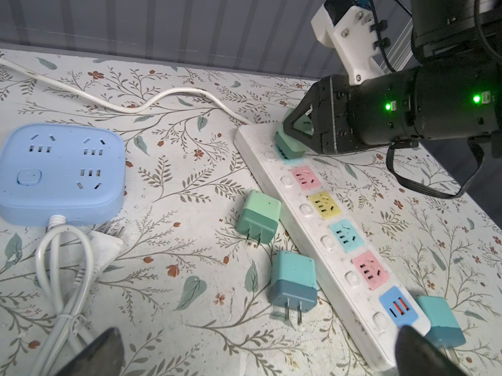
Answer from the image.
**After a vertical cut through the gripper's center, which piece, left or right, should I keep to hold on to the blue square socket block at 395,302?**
right

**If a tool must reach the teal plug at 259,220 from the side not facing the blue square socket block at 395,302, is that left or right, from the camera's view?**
left

